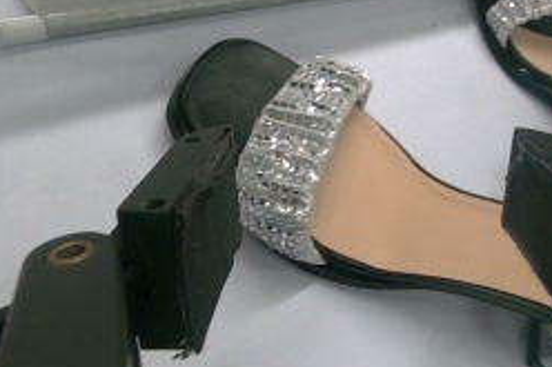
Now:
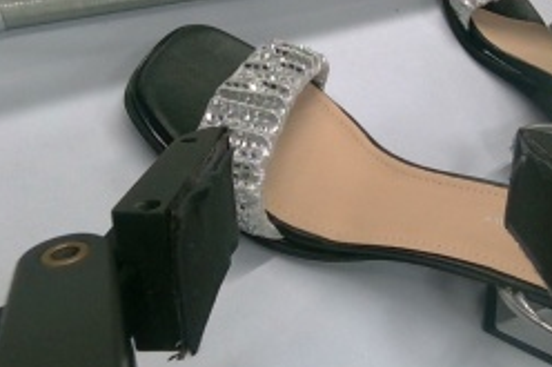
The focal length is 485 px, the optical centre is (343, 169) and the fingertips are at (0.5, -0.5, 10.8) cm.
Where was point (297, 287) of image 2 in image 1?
[338, 314]
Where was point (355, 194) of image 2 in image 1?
[401, 222]
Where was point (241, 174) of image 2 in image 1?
[290, 199]
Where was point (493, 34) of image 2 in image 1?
[531, 53]
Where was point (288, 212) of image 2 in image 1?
[332, 238]
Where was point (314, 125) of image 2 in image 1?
[358, 147]
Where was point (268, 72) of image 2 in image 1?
[314, 91]
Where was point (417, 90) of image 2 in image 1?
[456, 110]
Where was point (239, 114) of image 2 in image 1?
[287, 136]
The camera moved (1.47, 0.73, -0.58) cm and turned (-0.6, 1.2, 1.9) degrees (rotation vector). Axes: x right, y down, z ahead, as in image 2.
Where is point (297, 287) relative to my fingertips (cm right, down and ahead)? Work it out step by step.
Same point in image 1: (338, 314)
Lens distortion: small
Corrected for the turn = (338, 314) rotated by (0.6, -1.2, -1.9) degrees = (333, 309)
Shift in x = 333 - 297 = 36 px
Pixels from centre = 333 - 343 = -10 px
Depth = (focal length * move right - pixels from centre * move ahead) / shift = (485 * 1.47 - (-10) * (-0.58)) / 36 = (712.95 - 5.8) / 36 = 707.15 / 36 = 19.6 cm
Right of the camera = (x - centre x) * depth / focal length = (297 - 343) * 19.6 / 485 = -1.9 cm
Down from the camera = (y - centre y) * depth / focal length = (287 - 169) * 19.6 / 485 = 4.8 cm
Offset = (right, down, depth) - fingertips = (-1.9, 4.8, 19.6) - (0.5, -0.5, 10.8) = (-2.4, 5.3, 8.8) cm
Between the fingers? no
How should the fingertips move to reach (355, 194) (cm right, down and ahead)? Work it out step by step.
Same point in image 1: (401, 222)
Lens distortion: small
Corrected for the turn = (401, 222) rotated by (0.6, -1.2, -1.9) degrees = (392, 215)
Shift in x = 392 - 355 = 37 px
Pixels from centre = 392 - 343 = 49 px
Depth = (focal length * move right - pixels from centre * move ahead) / shift = (485 * 1.47 - 49 * (-0.58)) / 37 = (712.95 - (-28.42)) / 37 = 741.37 / 37 = 20.0 cm
Right of the camera = (x - centre x) * depth / focal length = (355 - 343) * 20.0 / 485 = 0.5 cm
Down from the camera = (y - centre y) * depth / focal length = (194 - 169) * 20.0 / 485 = 1.0 cm
Offset = (right, down, depth) - fingertips = (0.5, 1.0, 20.0) - (0.5, -0.5, 10.8) = (0.0, 1.5, 9.2) cm
Between the fingers? no
